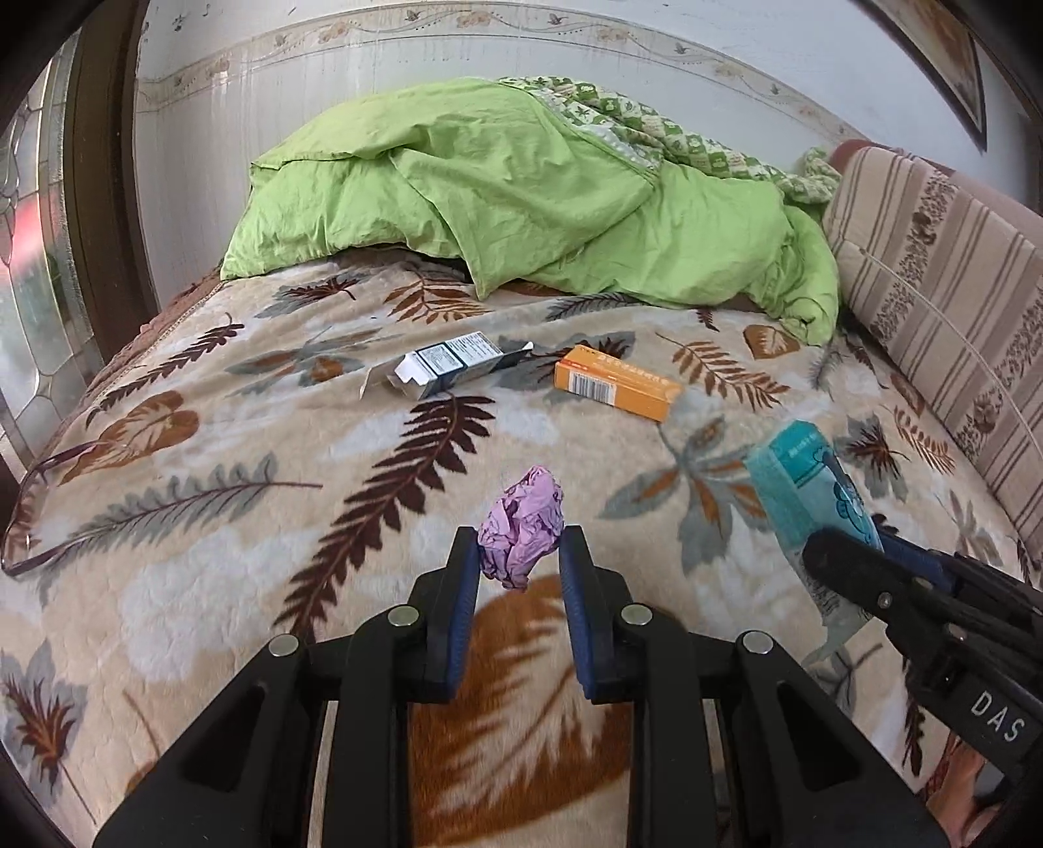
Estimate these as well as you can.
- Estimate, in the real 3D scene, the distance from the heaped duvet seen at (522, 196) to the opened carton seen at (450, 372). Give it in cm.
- 29.3 centimeters
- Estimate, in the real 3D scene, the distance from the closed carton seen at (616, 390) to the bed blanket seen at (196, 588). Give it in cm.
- 32.8 centimeters
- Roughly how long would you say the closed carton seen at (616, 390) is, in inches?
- 4.1 inches
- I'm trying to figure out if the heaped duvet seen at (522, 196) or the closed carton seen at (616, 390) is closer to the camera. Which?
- the closed carton
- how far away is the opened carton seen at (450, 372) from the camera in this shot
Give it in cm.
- 29.9 centimeters
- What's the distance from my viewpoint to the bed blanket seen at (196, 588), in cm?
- 15.5 centimeters
